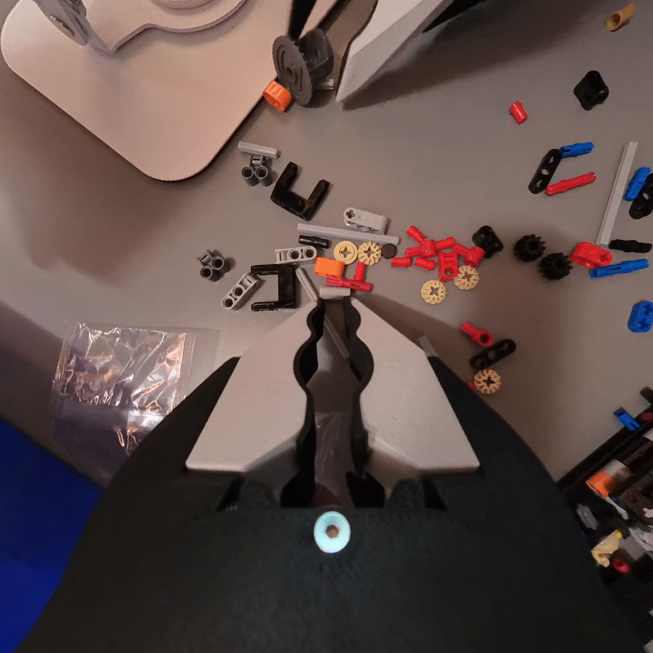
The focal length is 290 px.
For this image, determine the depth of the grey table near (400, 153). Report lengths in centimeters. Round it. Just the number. 16
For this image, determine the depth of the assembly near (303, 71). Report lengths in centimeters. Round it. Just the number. 15
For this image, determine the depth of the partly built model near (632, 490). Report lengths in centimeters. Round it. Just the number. 11
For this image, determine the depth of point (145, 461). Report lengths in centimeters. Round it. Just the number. 6
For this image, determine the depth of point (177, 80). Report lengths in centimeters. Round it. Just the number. 18
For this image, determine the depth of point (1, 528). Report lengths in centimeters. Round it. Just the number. 12
